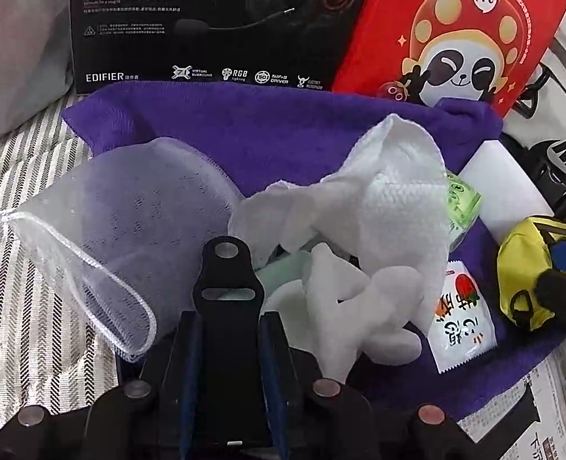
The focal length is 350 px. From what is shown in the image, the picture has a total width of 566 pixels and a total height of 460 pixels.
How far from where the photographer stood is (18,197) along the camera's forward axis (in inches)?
6.17

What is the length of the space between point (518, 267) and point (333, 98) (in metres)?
0.169

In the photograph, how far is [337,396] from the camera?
7.7 centimetres

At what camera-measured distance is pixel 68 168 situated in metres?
0.178

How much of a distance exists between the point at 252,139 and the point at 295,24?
0.321ft

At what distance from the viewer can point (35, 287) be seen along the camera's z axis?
13.4 cm

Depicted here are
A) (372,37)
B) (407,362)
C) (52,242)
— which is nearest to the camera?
(52,242)

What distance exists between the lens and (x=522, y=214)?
0.737 ft

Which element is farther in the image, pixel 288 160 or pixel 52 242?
pixel 288 160

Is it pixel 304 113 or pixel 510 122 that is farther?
pixel 510 122

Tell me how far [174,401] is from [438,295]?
0.141 m

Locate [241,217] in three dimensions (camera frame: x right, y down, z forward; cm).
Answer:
(-1.9, -0.6, 15.6)

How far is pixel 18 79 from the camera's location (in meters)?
0.159

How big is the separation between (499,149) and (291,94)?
6.95 inches

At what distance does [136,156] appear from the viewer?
0.150m

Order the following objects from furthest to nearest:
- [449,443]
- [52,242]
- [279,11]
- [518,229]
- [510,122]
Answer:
[510,122], [279,11], [518,229], [52,242], [449,443]

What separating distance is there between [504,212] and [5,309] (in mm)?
334

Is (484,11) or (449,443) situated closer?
(449,443)

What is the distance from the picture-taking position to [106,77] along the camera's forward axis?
0.696 ft

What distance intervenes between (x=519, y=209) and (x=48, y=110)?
363mm

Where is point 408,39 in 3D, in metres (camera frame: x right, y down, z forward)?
(0.109, -0.154, 0.243)

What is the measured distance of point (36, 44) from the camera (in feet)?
0.523

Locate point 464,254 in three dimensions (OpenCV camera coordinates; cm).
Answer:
(13.3, 1.7, 22.8)
